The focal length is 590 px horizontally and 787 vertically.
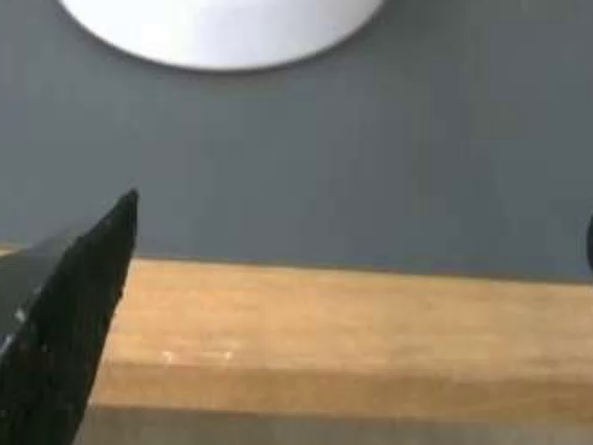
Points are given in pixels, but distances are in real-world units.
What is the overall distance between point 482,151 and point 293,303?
0.348ft

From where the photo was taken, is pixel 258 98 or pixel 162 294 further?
pixel 258 98

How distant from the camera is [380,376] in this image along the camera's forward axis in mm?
195

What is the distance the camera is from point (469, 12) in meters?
0.318

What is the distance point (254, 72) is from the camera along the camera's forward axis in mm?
278

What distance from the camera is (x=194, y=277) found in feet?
0.693

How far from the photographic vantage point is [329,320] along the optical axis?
0.670 feet

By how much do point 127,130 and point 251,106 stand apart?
0.178 ft

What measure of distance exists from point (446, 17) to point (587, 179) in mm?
104

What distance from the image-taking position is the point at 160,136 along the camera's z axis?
0.250 meters

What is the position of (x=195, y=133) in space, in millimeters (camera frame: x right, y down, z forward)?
(-43, -28, 253)

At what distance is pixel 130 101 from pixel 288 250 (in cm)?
9.5

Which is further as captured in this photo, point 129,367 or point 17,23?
point 17,23

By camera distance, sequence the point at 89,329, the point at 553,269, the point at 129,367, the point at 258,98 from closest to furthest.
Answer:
the point at 89,329 → the point at 129,367 → the point at 553,269 → the point at 258,98

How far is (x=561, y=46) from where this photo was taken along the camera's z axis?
30.5cm

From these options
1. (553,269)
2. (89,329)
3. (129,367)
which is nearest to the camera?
(89,329)

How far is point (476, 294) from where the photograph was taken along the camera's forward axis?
213 millimetres

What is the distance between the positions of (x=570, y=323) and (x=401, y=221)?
68mm

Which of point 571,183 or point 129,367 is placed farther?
point 571,183

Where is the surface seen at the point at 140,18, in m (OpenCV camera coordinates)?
(-0.070, -0.068, 0.266)

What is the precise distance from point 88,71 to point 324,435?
806mm

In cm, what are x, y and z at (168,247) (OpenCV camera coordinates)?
(-4.7, 0.7, 21.8)

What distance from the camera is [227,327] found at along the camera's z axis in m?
0.200
